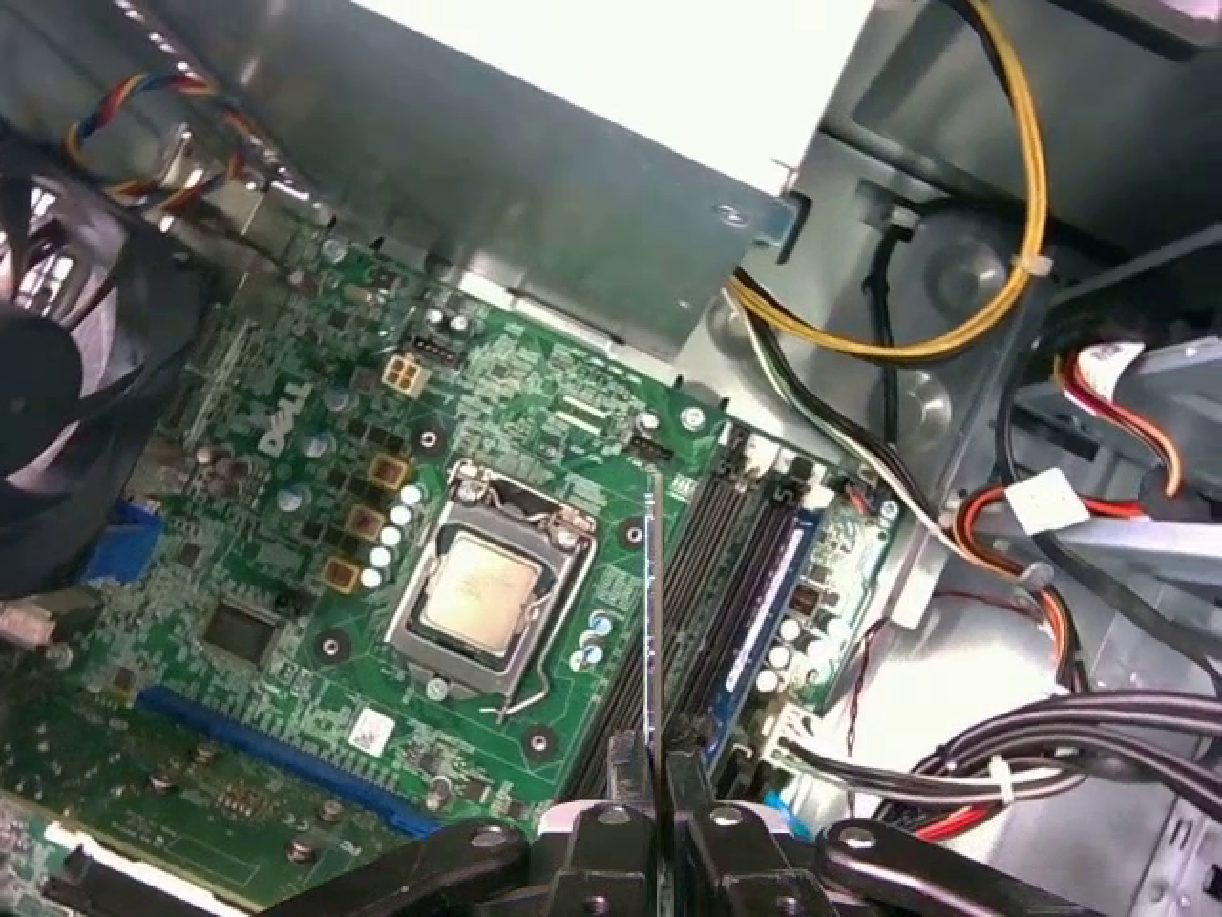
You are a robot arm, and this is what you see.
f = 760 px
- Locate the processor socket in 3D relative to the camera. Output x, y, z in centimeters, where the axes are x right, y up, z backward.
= (-4.2, -4.0, -24.3)
